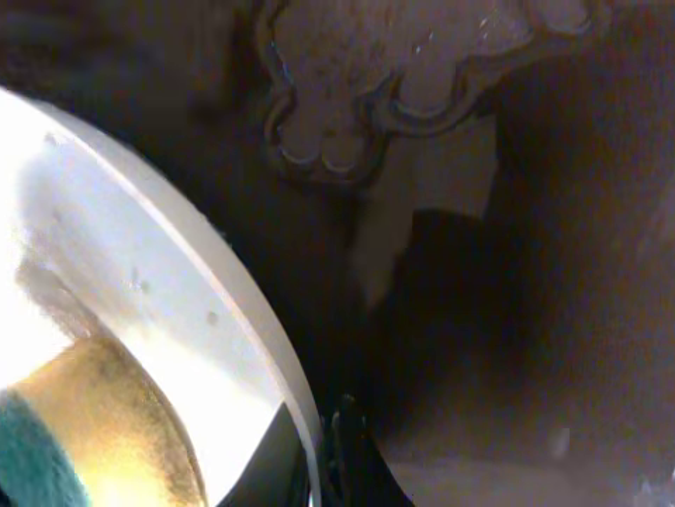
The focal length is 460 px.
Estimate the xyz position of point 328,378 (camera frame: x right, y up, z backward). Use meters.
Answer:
(-0.002, -0.027, -0.098)

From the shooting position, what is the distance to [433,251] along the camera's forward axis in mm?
80

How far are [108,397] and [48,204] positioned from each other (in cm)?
5.2

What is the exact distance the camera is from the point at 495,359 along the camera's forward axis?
0.082 metres

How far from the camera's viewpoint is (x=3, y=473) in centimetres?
10.0

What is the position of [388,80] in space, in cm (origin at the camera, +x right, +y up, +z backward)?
(0.8, 2.8, -7.5)

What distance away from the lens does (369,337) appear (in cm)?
9.1

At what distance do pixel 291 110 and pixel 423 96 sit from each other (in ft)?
0.079

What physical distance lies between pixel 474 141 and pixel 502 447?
5.6cm

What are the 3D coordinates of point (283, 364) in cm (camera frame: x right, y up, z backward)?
(-1.1, -2.3, -9.5)

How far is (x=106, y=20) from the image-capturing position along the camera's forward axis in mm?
93

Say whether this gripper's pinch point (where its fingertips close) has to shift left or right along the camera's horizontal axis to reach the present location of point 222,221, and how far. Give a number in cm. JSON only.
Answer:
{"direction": "left", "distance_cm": 2.0}

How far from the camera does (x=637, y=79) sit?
0.205 feet

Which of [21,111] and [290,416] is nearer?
[290,416]

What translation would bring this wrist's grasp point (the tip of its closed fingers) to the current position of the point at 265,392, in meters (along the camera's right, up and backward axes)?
(-0.012, 0.003, -0.009)

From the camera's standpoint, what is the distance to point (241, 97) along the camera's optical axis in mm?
86

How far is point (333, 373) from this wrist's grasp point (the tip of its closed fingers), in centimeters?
1.0

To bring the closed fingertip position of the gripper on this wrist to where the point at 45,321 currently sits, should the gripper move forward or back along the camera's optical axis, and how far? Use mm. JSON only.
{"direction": "forward", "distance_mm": 35}

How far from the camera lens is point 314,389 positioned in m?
0.101

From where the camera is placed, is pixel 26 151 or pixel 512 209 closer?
pixel 512 209

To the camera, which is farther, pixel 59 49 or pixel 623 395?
pixel 59 49

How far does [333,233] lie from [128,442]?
0.077 meters

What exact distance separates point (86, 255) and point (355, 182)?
75 mm

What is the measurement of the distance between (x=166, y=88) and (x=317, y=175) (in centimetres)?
3.8

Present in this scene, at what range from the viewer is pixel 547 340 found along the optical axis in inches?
3.05
